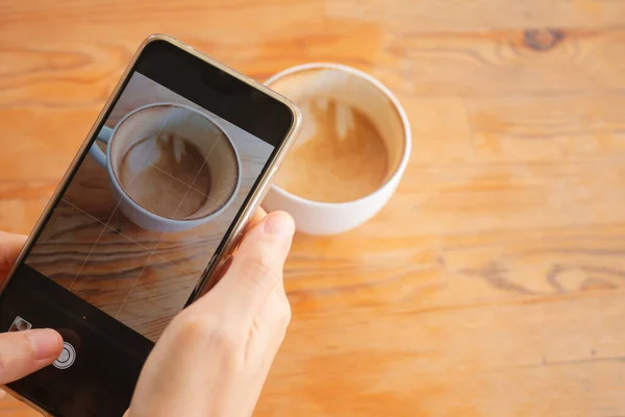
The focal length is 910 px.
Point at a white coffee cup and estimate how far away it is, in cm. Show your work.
Position in the image: (369, 106)
Endpoints: (335, 234), (348, 67)
Span in pixels = √((348 - 335)² + (234 - 67)²) = 168 px
Real span ≈ 10.5 cm
Depth = focal length × real span / span in pixels = 910 × 10.5 / 168 = 56.9 cm
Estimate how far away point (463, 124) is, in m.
0.654
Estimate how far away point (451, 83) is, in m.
0.664
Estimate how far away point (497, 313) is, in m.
0.606
